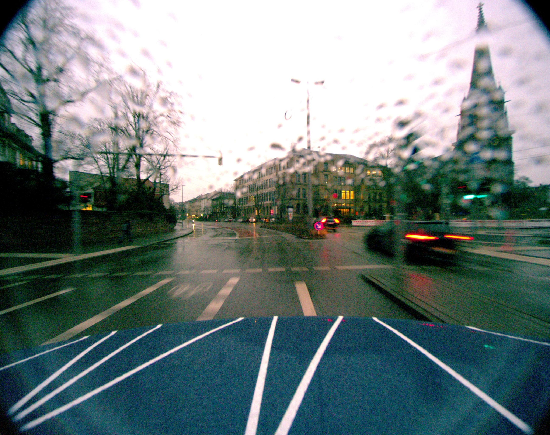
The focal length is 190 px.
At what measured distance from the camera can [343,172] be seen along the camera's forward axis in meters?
62.6

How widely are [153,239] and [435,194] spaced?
58.9m

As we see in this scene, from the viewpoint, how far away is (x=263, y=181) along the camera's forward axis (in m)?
60.5

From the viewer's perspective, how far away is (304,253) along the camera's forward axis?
906 cm

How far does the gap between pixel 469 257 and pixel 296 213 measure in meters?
50.7

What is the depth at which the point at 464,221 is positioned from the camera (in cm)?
2790

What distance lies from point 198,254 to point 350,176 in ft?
207

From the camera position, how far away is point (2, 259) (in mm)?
9136

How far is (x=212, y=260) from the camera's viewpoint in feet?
26.5

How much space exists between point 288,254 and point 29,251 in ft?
48.9

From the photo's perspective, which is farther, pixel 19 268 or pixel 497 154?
pixel 497 154

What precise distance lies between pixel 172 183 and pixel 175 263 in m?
28.5

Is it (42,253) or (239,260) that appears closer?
(239,260)

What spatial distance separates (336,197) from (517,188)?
47.0 metres

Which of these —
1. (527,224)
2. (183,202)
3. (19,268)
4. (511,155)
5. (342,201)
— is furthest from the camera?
(511,155)

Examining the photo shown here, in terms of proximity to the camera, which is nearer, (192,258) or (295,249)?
(192,258)

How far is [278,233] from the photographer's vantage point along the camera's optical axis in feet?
69.4

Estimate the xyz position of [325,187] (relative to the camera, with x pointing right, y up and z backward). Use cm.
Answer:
(1513, 994, -5916)

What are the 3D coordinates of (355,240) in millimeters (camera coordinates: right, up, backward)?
(5523, -1457, -13356)

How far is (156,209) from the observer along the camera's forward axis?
22.5 meters

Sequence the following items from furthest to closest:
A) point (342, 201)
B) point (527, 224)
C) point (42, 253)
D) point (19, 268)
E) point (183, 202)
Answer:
point (342, 201), point (183, 202), point (527, 224), point (42, 253), point (19, 268)

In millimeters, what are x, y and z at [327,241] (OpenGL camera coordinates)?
(3490, -1465, -13024)

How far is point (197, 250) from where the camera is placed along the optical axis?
11.1 metres
